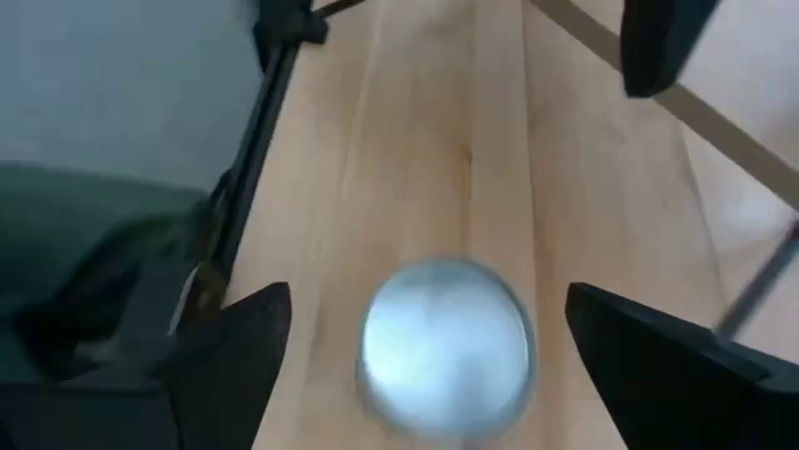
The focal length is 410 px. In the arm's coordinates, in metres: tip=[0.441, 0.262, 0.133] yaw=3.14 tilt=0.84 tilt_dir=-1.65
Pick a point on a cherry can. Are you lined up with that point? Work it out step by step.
Cherry can: at (446, 334)
Going straight down, the gripper lands at: (413, 335)
Error right in the image ≈ 0.012 m
Error up in the image ≈ 0.001 m
Image right, in the arm's axes = (cos(yaw), sin(yaw)) = (cos(3.14), sin(3.14)) = (-1.000, 0.002)
Image up, in the arm's axes = (-sin(yaw), cos(yaw)) = (-0.002, -1.000)
Move = error right × image right + error up × image up = 0.012 × (-1.000, 0.002) + 0.001 × (-0.002, -1.000) = (-0.012, -0.001) m
Goal = tip + move = (0.441, 0.262) + (-0.012, -0.001) = (0.429, 0.261) m
Length of the move = √((-0.012)² + (-0.001)²) = 0.012 m
Lined up (within 0.02 m)? 0.012 < 0.02, so yes
